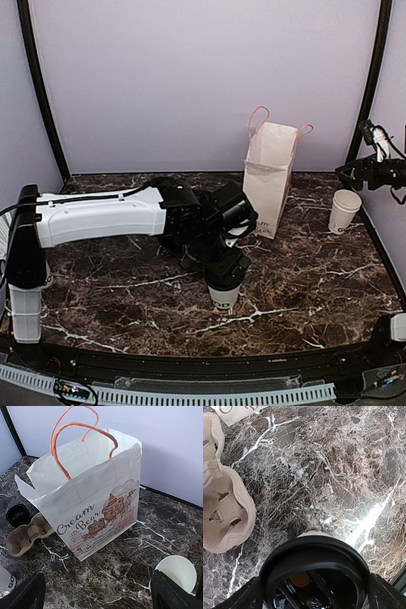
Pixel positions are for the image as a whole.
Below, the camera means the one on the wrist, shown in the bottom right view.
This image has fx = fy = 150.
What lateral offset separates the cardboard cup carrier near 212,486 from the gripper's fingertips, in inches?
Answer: 5.6 to the left
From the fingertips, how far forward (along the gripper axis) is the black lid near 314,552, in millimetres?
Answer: 9
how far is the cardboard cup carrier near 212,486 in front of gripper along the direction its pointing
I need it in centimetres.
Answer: 10.1
